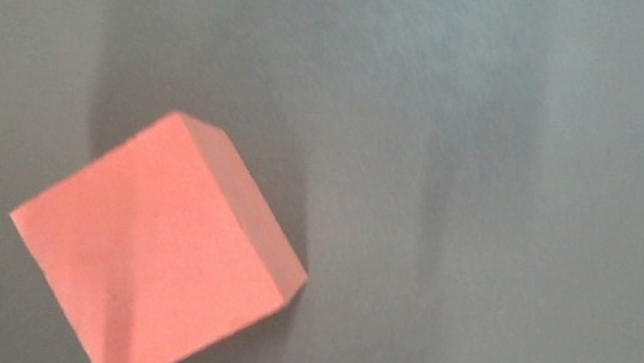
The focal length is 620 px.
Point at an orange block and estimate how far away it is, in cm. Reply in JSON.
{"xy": [160, 248], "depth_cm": 17.8}
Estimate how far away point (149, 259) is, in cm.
17.9
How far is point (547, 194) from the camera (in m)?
0.218
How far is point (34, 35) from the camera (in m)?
0.235
